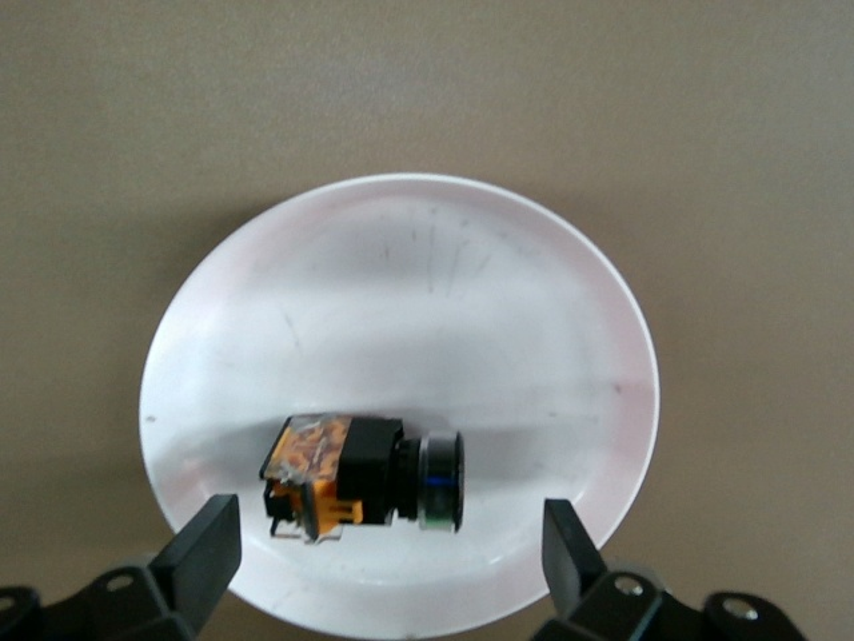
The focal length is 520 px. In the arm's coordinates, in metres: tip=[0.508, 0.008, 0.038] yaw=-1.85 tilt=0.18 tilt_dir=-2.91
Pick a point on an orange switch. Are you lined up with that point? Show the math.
Orange switch: at (364, 473)
Where the gripper would land: (395, 494)
Error right in the image ≈ -0.010 m
Error up in the image ≈ 0.009 m
Image right, in the arm's axes = (cos(yaw), sin(yaw)) = (cos(-1.85), sin(-1.85)) = (-0.276, -0.961)
Image up, in the arm's axes = (-sin(yaw), cos(yaw)) = (0.961, -0.276)
Move = error right × image right + error up × image up = -0.010 × (-0.276, -0.961) + 0.009 × (0.961, -0.276) = (0.011, 0.007) m
New position = tip + move = (0.508, 0.008) + (0.011, 0.007) = (0.519, 0.015) m
Distance to move = √(0.011² + 0.007²) = 0.013 m
Lined up (within 0.02 m)? 0.013 < 0.02, so yes
